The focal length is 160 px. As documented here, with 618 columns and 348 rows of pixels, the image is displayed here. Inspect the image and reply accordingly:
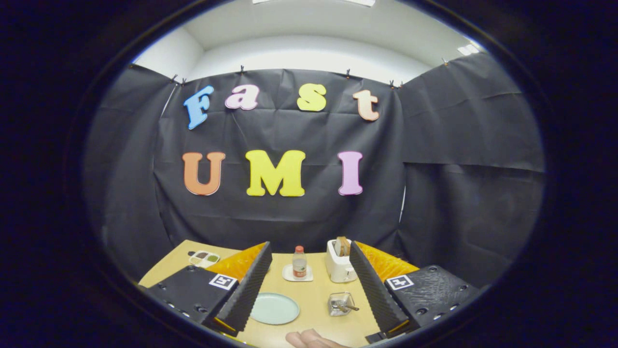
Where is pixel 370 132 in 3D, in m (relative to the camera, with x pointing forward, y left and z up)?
(0.977, -0.386, 0.349)

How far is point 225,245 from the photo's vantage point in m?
0.83

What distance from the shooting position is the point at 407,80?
38.54 inches

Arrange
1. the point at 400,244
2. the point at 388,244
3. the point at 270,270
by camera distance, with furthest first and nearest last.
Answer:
the point at 388,244, the point at 400,244, the point at 270,270

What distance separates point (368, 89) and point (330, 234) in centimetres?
126.5

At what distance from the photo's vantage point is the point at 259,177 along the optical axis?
0.88 m

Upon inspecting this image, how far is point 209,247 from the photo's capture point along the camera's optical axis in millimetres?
701

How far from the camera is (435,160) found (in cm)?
68.4

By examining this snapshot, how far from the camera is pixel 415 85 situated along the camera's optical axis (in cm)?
74.9

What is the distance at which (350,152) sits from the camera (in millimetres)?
962

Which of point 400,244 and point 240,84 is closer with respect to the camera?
point 240,84

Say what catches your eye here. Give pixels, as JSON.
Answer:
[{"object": "light wooden table", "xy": [316, 302]}, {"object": "cloth rise white room walls", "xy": [309, 55]}]

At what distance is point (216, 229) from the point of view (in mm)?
818

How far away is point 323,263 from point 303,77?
1354 mm

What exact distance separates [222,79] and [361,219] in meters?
1.51

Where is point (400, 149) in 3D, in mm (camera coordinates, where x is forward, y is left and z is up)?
(967, -612, 224)

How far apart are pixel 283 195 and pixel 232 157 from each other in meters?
0.41

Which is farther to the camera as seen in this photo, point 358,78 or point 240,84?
point 358,78
